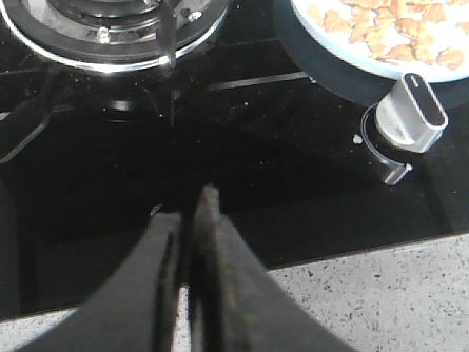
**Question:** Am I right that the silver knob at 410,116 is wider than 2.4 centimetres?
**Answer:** yep

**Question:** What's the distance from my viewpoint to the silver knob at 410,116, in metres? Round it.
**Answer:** roughly 0.31 metres

